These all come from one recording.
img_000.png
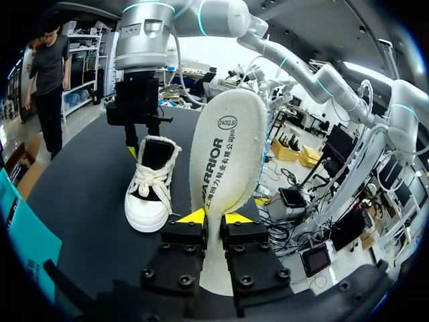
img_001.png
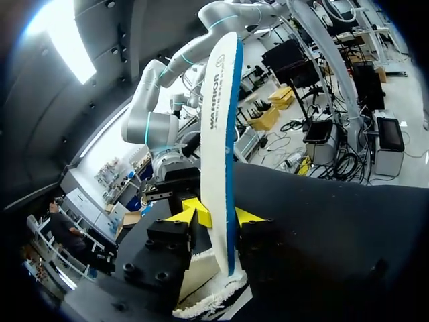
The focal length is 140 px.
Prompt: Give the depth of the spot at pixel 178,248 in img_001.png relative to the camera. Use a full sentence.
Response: The distance between the lens and the spot at pixel 178,248 in img_001.png is 6.7 centimeters.

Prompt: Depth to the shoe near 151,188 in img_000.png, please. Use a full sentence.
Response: The shoe near 151,188 in img_000.png has a depth from the camera of 23.5 centimeters.

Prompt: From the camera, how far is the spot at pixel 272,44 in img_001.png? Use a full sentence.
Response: The spot at pixel 272,44 in img_001.png has a depth from the camera of 455.7 centimeters.

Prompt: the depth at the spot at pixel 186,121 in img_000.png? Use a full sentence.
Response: The estimated depth of the spot at pixel 186,121 in img_000.png from the camera is 66.8 centimeters.

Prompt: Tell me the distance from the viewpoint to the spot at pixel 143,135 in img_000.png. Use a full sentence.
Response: The distance between the camera and the spot at pixel 143,135 in img_000.png comes out to 47.5 centimeters.

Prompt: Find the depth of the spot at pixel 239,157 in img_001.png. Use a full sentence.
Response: Relative to the camera, the spot at pixel 239,157 in img_001.png sits at a depth of 174.9 centimeters.

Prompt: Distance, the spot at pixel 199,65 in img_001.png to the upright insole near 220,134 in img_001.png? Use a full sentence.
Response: The direct distance between the spot at pixel 199,65 in img_001.png and the upright insole near 220,134 in img_001.png works out to 148.1 centimeters.

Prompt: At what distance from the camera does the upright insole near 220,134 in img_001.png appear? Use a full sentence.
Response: Along the camera's viewing axis, the upright insole near 220,134 in img_001.png is 10.4 centimeters out.

